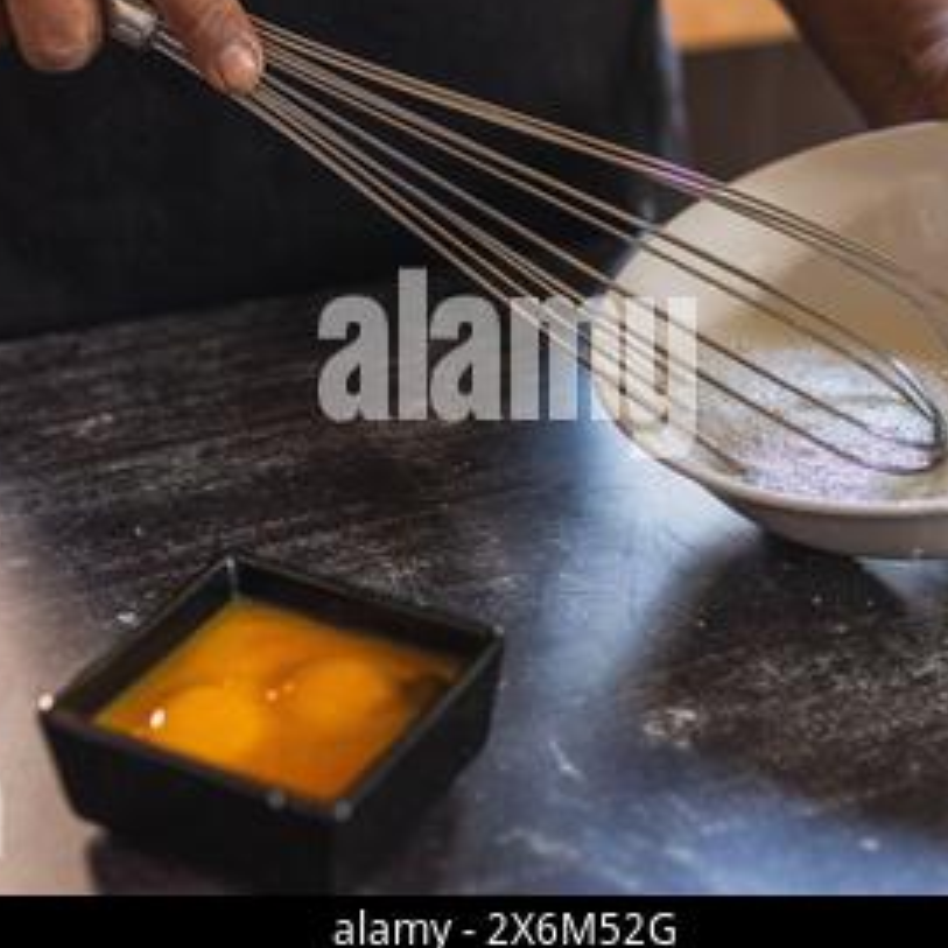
check: width of the black square dish < 0.039 metres? True or false?
=> false
Estimate the distance from the camera to the black square dish.
=> 0.584 metres
